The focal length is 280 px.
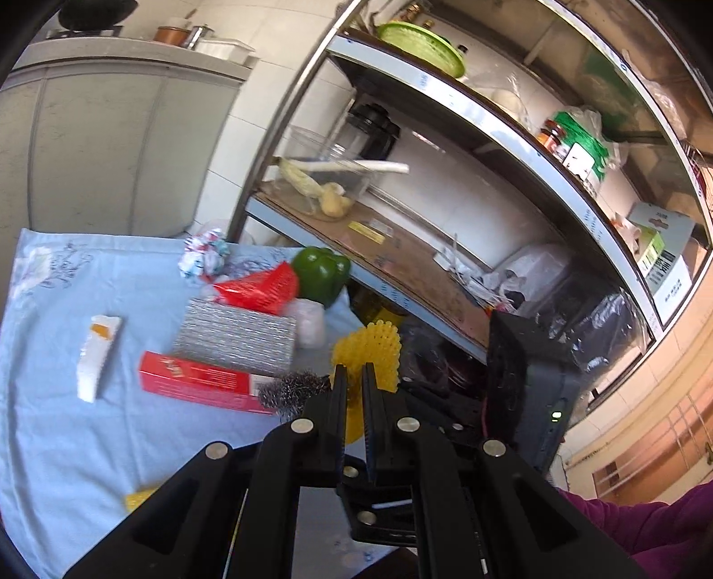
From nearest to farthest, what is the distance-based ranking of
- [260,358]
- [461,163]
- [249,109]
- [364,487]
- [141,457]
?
[364,487]
[141,457]
[260,358]
[461,163]
[249,109]

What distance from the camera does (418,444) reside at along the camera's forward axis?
6.5 centimetres

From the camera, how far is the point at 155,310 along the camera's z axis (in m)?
0.254

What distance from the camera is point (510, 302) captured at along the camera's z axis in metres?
0.758

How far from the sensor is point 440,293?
612mm

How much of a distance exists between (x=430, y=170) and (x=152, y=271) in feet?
2.580

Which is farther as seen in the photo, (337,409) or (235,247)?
(235,247)

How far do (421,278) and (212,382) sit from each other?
49.6cm

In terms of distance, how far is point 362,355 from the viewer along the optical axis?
12.9 centimetres

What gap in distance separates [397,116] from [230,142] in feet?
2.072

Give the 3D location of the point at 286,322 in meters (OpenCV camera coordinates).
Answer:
(-0.073, 0.034, 0.279)

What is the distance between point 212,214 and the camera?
1.046 m

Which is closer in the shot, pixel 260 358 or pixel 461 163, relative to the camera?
pixel 260 358

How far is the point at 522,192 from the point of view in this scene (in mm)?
710

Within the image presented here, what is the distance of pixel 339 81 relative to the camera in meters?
0.717

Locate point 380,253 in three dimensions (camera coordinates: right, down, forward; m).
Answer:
(0.052, -0.080, 0.603)

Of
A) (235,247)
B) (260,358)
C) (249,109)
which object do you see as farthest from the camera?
(249,109)

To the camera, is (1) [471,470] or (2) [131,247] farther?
(2) [131,247]

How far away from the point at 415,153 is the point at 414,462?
871 mm

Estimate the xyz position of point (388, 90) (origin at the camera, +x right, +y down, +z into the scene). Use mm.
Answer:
(89, -553, 619)

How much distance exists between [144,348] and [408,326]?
78.4 cm

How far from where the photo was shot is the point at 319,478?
0.197 feet

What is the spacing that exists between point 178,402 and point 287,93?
53.7 cm
